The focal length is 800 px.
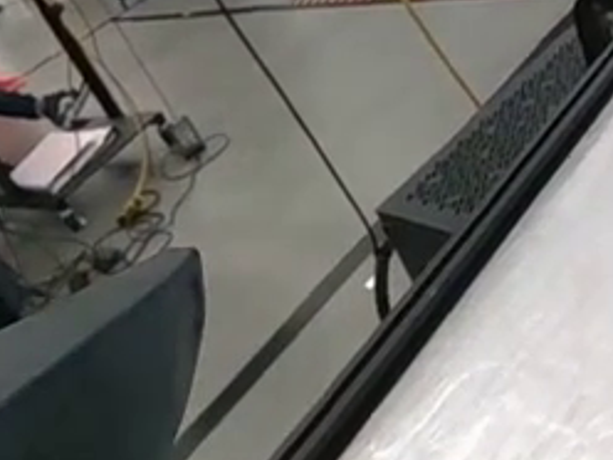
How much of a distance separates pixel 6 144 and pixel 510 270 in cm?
312.0

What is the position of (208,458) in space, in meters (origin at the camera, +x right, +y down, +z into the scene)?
(-0.193, 0.468, 1.750)

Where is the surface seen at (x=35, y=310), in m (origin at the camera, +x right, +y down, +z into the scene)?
(-0.807, 0.235, 2.593)

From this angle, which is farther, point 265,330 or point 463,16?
point 463,16

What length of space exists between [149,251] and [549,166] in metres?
2.168

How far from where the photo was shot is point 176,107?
11.438 ft

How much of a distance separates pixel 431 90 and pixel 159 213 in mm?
992

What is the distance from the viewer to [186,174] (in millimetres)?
2908

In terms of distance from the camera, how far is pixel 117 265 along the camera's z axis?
2599 millimetres

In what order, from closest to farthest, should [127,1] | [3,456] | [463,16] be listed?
[3,456] → [463,16] → [127,1]

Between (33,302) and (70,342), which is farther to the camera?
(33,302)

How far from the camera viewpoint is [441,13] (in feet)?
10.008

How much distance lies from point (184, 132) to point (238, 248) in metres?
0.889

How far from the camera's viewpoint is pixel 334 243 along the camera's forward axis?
2.156m

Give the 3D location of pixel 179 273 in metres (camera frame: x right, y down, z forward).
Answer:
(-0.015, 0.005, 0.099)

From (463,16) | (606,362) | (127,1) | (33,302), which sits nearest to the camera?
(606,362)

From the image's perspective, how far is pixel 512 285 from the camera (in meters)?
0.456

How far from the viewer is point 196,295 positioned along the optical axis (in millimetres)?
106

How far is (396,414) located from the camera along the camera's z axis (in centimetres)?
42.3

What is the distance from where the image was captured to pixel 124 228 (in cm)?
277.0

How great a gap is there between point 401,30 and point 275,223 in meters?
1.141

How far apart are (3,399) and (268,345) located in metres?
1.902

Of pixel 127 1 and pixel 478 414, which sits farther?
pixel 127 1
